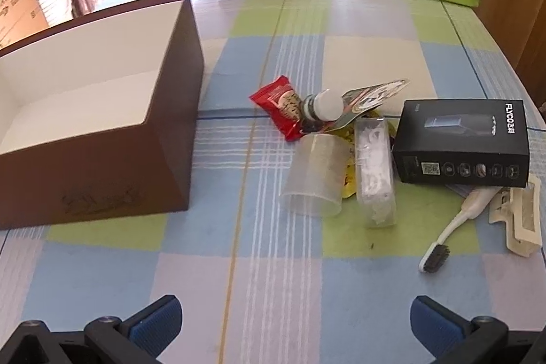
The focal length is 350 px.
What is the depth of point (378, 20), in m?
0.494
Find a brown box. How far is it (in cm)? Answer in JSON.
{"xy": [77, 122], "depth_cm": 39.0}
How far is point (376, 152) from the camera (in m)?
0.280
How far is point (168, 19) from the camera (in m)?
0.369
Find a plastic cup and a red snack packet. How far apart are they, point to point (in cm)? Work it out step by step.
Plastic cup: pixel (312, 190), depth ≈ 29.8 cm
Red snack packet: pixel (278, 99), depth ≈ 35.2 cm
Difference in the image plane ≈ 10.4 cm
Depth difference = 35.2 - 29.8 = 5.4 cm
Distance = sqrt(difference in the image plane^2 + depth difference^2) = sqrt(10.4^2 + 5.4^2) = 11.7 cm
